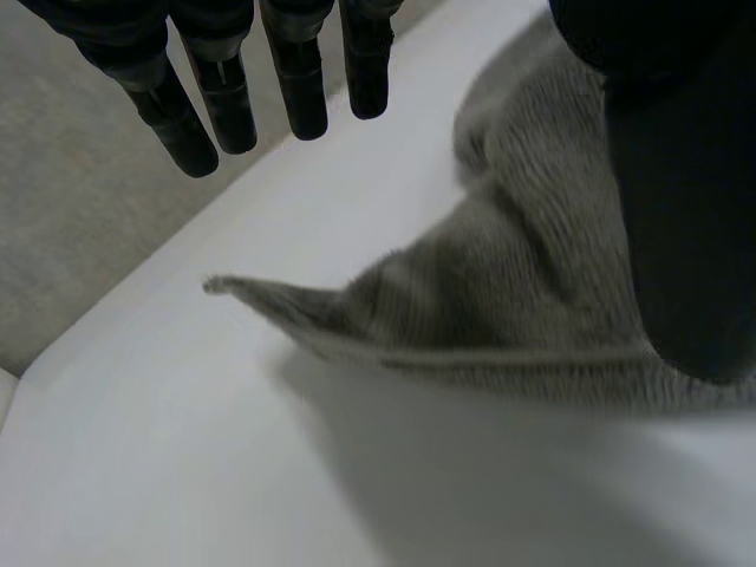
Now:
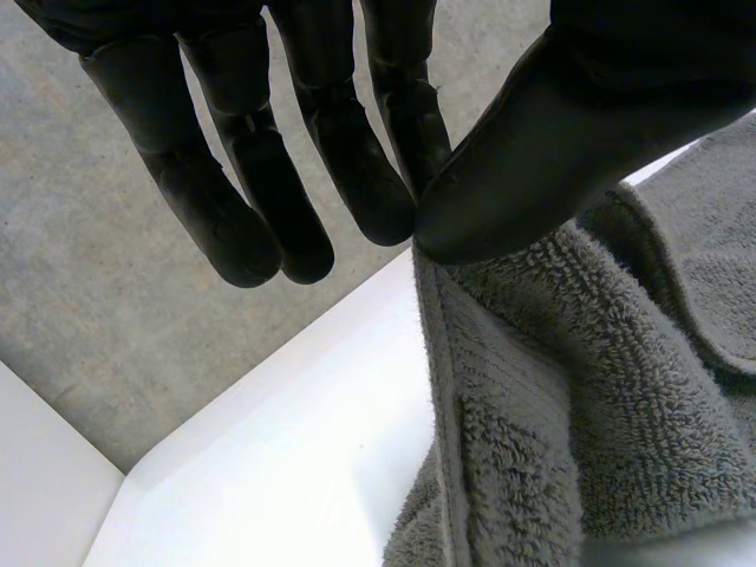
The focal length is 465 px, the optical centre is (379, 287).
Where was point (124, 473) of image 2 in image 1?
[17, 376]
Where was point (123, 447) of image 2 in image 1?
[11, 351]
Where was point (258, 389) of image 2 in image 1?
[157, 273]
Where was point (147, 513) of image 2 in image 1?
[57, 397]
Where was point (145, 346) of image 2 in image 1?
[17, 241]
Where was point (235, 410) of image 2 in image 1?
[136, 295]
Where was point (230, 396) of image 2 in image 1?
[127, 285]
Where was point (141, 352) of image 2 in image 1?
[13, 248]
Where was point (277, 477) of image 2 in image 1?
[195, 333]
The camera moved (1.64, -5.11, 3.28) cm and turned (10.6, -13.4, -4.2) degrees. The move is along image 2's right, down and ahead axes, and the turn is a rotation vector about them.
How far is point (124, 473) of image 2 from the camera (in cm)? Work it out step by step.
Same point in image 1: (17, 376)
Lens distortion: small
Corrected for the turn = (17, 376) rotated by (-10.6, 13.4, 4.2) degrees = (148, 429)
Parallax in y = 429 - 473 = -44 px
Pixels from centre = 429 - 287 = 142 px
Depth = (focal length * move down - pixels from centre * move ahead) / parallax = (465 * (-5.11) - 142 * 3.28) / (-44) = (-2376.15 - 465.76) / (-44) = -2841.91 / (-44) = 64.6 cm
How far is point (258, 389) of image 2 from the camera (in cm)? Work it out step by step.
Same point in image 1: (157, 273)
Lens distortion: small
Corrected for the turn = (157, 273) rotated by (-10.6, 13.4, 4.2) degrees = (276, 346)
Parallax in y = 346 - 389 = -43 px
Pixels from centre = 346 - 287 = 59 px
Depth = (focal length * move down - pixels from centre * move ahead) / parallax = (465 * (-5.11) - 59 * 3.28) / (-43) = (-2376.15 - 193.52) / (-43) = -2569.67 / (-43) = 59.8 cm
